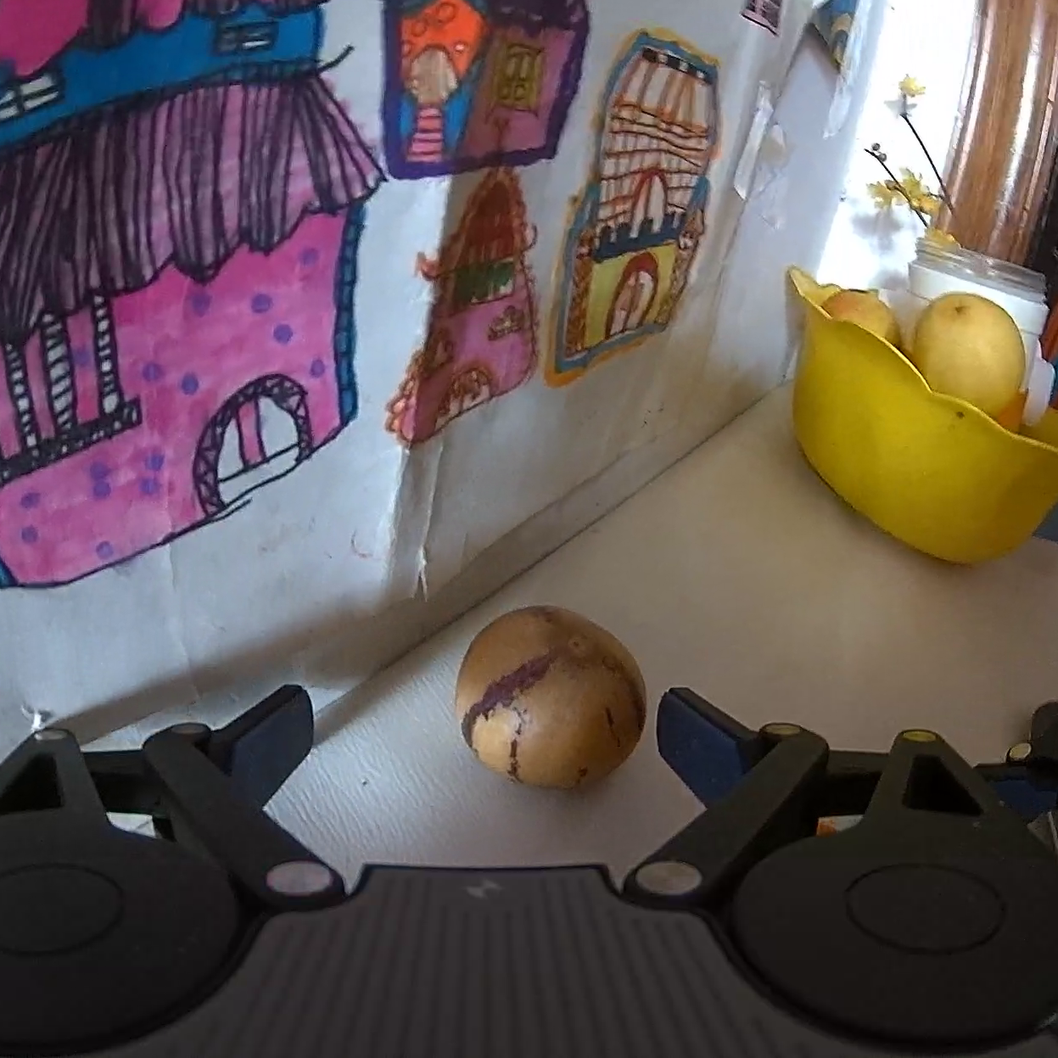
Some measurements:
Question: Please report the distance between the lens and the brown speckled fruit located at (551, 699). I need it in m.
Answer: 0.141 m

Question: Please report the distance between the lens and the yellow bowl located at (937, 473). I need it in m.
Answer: 0.235 m

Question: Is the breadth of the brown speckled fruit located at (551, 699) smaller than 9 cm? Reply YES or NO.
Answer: YES

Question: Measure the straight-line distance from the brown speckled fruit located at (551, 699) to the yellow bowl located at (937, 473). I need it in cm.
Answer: 22.7 cm

